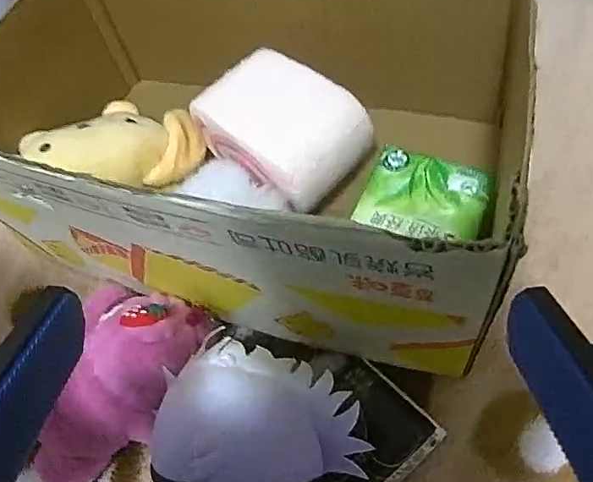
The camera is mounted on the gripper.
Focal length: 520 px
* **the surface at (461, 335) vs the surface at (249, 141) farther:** surface at (249, 141)
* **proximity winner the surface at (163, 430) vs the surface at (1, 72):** surface at (163, 430)
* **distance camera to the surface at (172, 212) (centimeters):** 14.3
